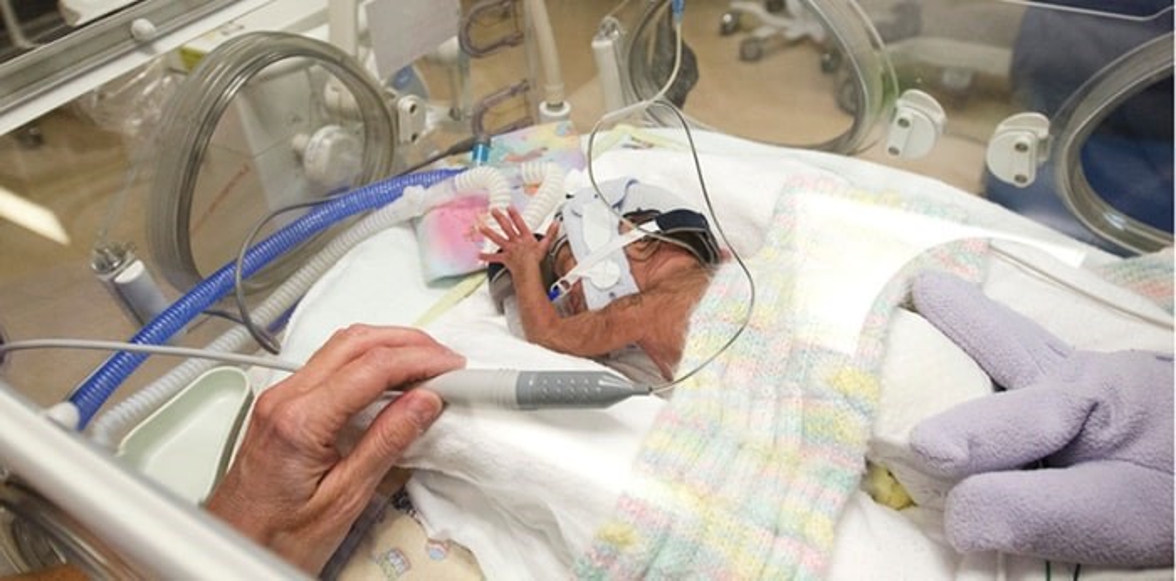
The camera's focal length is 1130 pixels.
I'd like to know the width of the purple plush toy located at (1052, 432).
19.0 centimetres.
